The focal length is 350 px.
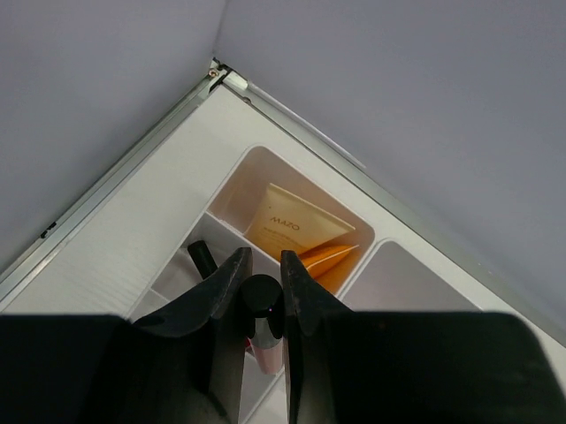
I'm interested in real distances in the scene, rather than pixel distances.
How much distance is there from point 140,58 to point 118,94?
3.3 cm

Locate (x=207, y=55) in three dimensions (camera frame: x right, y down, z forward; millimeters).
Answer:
(-79, -177, 375)

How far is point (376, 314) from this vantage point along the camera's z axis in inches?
1.33

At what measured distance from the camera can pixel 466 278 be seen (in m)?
0.405

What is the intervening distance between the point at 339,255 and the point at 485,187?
0.714 ft

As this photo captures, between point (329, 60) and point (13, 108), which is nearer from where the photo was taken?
point (13, 108)

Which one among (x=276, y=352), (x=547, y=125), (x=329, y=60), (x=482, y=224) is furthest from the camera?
(x=482, y=224)

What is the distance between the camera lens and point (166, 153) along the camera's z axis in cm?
32.7

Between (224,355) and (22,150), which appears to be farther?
(22,150)

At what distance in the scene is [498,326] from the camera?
0.033m

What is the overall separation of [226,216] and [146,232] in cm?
11.1

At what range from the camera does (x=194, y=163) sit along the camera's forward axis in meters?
0.332

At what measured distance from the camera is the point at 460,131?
309 millimetres

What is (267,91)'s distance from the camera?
15.53 inches

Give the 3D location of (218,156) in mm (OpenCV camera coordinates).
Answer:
(-60, -60, 344)

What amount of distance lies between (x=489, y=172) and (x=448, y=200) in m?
0.063

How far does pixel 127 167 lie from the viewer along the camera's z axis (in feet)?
1.078
